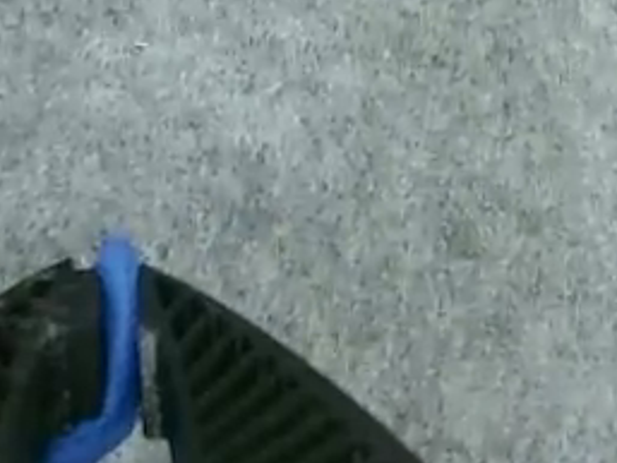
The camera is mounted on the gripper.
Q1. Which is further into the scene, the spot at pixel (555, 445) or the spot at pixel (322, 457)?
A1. The spot at pixel (555, 445)

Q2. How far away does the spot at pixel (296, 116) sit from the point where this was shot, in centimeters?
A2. 20.0cm

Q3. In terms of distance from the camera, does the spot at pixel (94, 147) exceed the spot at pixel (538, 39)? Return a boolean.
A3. False

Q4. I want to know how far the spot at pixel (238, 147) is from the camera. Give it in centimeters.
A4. 19.4cm

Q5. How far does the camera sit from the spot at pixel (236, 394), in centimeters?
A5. 11.2cm

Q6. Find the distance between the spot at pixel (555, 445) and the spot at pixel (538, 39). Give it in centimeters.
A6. 8.0cm

